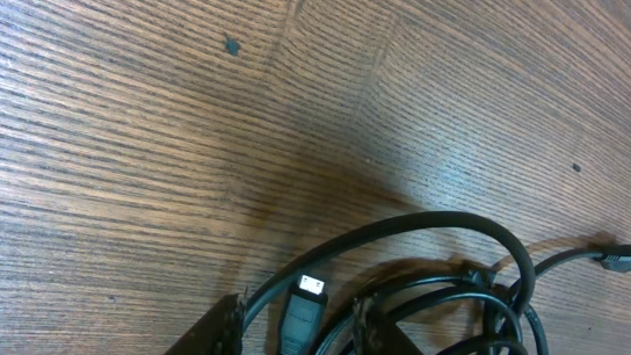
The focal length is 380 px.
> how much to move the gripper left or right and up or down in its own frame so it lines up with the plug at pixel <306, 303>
Right 2 mm, then down 30 mm.
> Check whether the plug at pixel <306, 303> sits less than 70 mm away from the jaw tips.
Yes.
